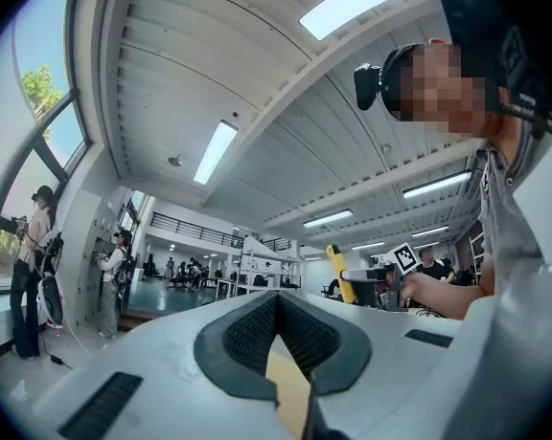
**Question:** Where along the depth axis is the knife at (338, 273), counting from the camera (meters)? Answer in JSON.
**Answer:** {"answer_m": 0.323}

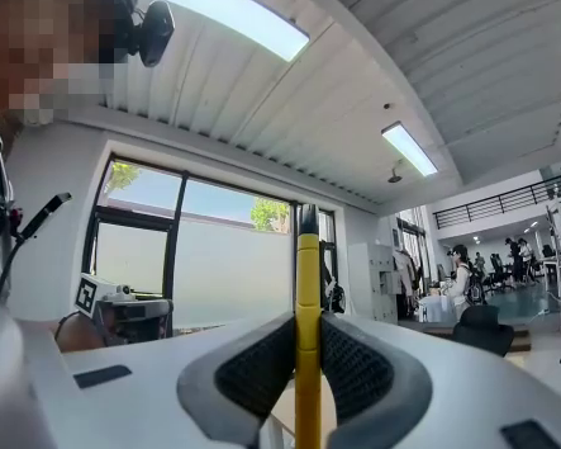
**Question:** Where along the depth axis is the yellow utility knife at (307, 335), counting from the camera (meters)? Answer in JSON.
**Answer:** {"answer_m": 0.097}

